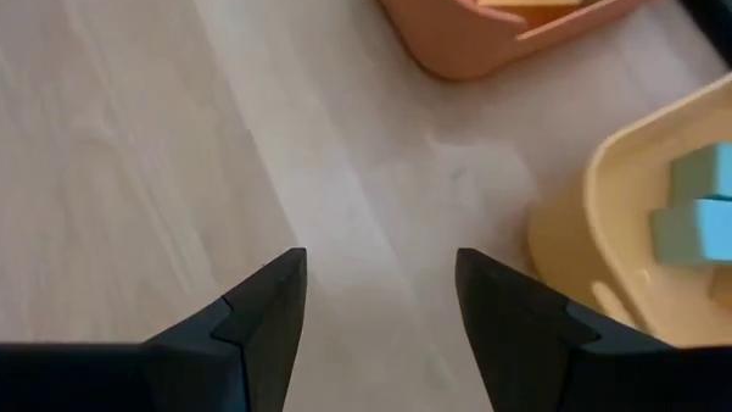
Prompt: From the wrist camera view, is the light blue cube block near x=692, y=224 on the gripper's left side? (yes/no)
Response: No.

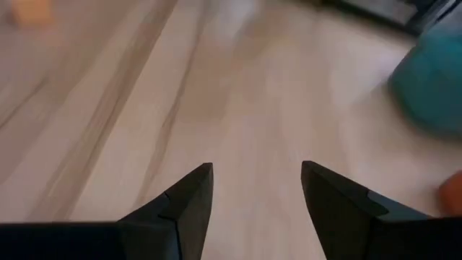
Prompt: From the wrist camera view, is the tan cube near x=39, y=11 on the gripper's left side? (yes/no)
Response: Yes.

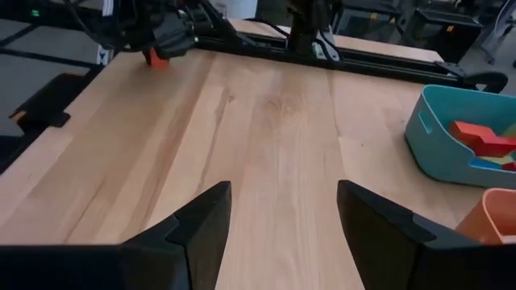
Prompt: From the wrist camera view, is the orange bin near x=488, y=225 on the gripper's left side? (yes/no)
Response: No.

